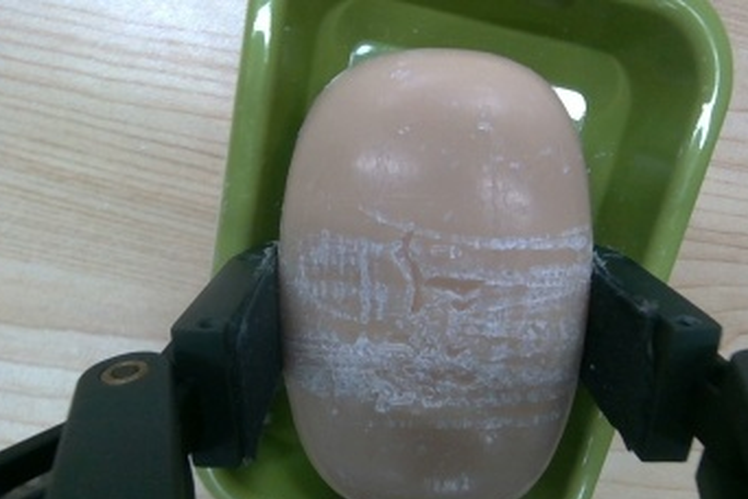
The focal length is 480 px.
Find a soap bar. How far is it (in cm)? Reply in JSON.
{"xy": [434, 241], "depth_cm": 6.5}
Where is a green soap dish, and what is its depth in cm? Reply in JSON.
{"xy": [630, 55], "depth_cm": 9.8}
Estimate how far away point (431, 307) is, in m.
0.068
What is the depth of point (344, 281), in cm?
6.9
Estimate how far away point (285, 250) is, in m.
0.076
